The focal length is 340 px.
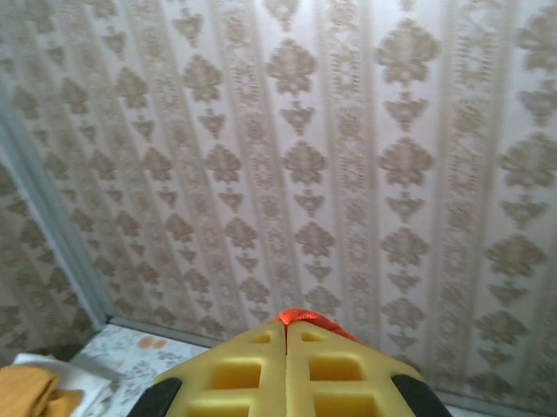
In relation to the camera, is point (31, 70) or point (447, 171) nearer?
point (447, 171)

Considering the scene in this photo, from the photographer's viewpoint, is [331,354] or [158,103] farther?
[158,103]

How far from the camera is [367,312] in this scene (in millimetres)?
596

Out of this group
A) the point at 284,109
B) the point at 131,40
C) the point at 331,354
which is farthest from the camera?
the point at 131,40

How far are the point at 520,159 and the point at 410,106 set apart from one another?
141 millimetres

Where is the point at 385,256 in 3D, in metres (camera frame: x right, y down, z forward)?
(0.163, 0.076, 0.528)

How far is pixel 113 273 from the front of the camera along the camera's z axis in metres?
0.852

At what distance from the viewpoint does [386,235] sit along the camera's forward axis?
0.510 metres

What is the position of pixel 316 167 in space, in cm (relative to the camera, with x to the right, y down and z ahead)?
(5.2, -6.0, 49.9)

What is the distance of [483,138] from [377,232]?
190 millimetres

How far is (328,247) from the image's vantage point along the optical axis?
561 millimetres

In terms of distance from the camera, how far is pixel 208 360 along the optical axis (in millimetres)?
70

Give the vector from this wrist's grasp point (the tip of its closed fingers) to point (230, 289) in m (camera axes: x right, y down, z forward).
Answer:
(-0.107, 0.135, 0.616)

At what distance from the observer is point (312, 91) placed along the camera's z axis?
1.469 ft

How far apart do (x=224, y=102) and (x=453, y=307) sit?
47.3 cm

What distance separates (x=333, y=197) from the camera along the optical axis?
51.3 centimetres

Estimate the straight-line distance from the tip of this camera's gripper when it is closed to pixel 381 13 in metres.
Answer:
0.397

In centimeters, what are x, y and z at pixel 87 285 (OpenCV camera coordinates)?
(-51.2, 20.4, 89.1)

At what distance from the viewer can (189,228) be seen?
0.666 metres

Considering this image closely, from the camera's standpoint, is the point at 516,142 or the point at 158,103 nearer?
the point at 516,142

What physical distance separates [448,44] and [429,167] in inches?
5.70

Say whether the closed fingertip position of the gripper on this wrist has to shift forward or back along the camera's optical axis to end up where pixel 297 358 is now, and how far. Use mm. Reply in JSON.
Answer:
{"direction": "back", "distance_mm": 23}

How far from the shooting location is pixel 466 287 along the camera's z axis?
1.645ft

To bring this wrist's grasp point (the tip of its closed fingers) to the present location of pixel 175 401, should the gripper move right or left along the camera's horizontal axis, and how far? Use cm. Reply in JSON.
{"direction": "left", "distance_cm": 1.9}

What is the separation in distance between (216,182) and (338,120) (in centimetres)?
24.1

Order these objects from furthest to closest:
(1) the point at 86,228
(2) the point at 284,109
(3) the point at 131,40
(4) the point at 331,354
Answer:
(1) the point at 86,228, (3) the point at 131,40, (2) the point at 284,109, (4) the point at 331,354

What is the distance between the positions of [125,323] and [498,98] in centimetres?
94.6
